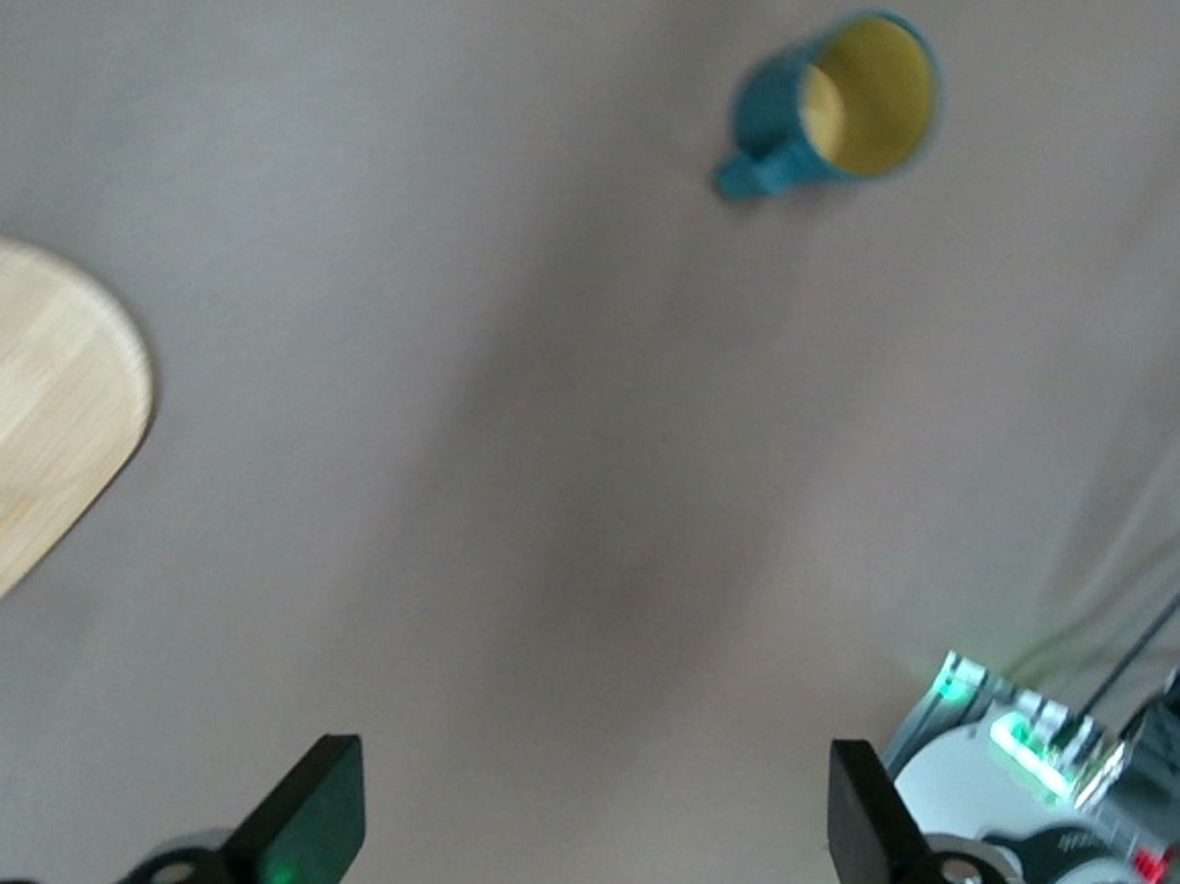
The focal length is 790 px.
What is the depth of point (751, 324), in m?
0.51
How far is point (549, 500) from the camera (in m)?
0.49
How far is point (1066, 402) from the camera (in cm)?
59.9
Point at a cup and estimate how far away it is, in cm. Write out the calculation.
Pixel: (838, 108)
Endpoints: (733, 116), (938, 85)
Apparent span = sqrt((938 - 733)^2 + (116 - 85)^2) = 207 px
Physical span ≈ 11.4 cm
Depth = focal length * physical span / apparent span = 790 * 11.4 / 207 = 43.5 cm
